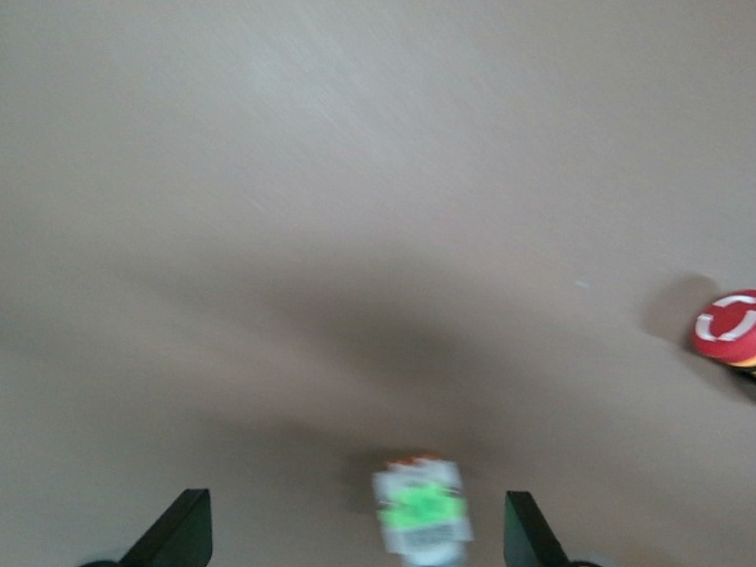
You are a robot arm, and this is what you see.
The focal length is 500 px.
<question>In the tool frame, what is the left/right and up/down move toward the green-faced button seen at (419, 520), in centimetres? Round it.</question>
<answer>2 right and 5 down</answer>
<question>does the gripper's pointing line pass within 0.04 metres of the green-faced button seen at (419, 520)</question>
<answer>nope</answer>
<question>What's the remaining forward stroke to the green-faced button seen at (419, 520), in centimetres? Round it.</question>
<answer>8</answer>
